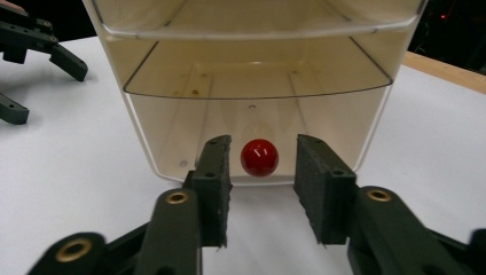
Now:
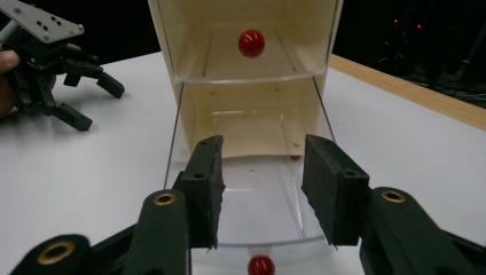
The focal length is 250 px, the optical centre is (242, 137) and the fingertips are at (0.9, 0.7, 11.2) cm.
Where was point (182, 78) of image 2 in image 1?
[125, 30]
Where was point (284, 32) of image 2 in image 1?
out of view
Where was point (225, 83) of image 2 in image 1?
[206, 39]
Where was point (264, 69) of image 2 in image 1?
[279, 19]
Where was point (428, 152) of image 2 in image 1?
out of view
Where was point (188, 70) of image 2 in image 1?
[141, 18]
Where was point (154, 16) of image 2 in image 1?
out of view
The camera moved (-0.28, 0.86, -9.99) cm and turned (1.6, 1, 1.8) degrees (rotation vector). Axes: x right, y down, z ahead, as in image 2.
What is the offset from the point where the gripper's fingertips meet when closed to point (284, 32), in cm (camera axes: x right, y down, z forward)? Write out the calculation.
Same point in image 1: out of view, so can't triangulate
Depth ≈ 27.9 cm
Right of the camera = (x − centre x) × depth ÷ focal length = (284 − 242) × 27.9 ÷ 250 = 4.7 cm
Down from the camera = (y − centre y) × depth ÷ focal length = (32 − 137) × 27.9 ÷ 250 = -11.7 cm
From the fingertips = (right, down, depth) − fingertips = (4.7, -11.7, 27.9) − (0.9, 0.7, 11.2) = (3.8, -12.4, 16.7) cm
Is that point where the fingertips would close? no
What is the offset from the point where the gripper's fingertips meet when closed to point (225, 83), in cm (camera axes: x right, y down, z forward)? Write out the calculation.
Same point in image 1: (206, 39)
Lens distortion: small
Without the rotation = (206, 39) rotated by (-1.6, -1, -1.8) degrees = (199, 48)
Parallax in y = 48 − 83 = -35 px
Pixels from centre = 48 − 137 = -89 px
Depth = (focal length × move down − pixels from centre × move ahead) ÷ parallax = (250 × 0.86 − (-89) × (-9.99)) ÷ (-35) = (215 − 889.11) ÷ (-35) = -674.11 ÷ (-35) = 19.3 cm
Right of the camera = (x − centre x) × depth ÷ focal length = (225 − 242) × 19.3 ÷ 250 = -1.3 cm
Down from the camera = (y − centre y) × depth ÷ focal length = (83 − 137) × 19.3 ÷ 250 = -4.2 cm
From the fingertips = (right, down, depth) − fingertips = (-1.3, -4.2, 19.3) − (0.9, 0.7, 11.2) = (-2.2, -4.9, 8.1) cm
Is that point where the fingertips would close? no
